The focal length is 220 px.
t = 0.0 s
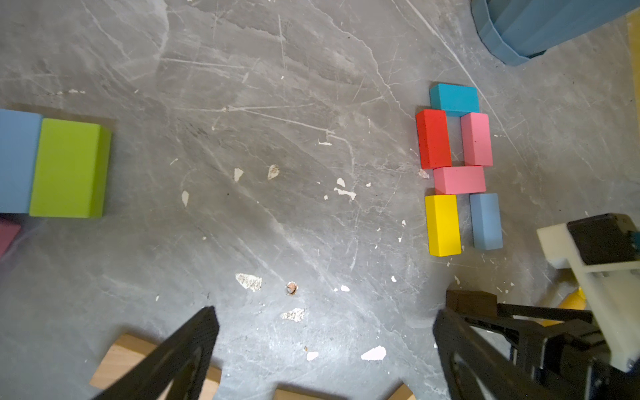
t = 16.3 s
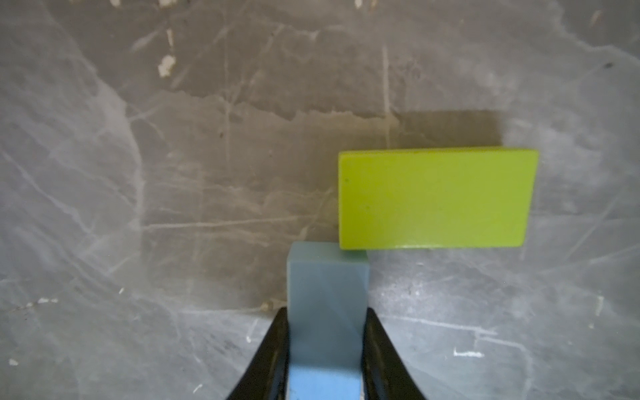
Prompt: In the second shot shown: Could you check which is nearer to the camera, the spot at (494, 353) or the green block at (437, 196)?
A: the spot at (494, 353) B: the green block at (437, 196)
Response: B: the green block at (437, 196)

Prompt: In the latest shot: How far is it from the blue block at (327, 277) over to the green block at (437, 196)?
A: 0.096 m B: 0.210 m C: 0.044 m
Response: C: 0.044 m

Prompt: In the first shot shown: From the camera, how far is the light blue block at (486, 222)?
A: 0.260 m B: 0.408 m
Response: A: 0.260 m

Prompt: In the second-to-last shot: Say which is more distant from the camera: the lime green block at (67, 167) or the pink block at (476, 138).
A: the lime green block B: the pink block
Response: B: the pink block

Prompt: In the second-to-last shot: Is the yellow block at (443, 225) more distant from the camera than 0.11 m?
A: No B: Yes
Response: B: Yes

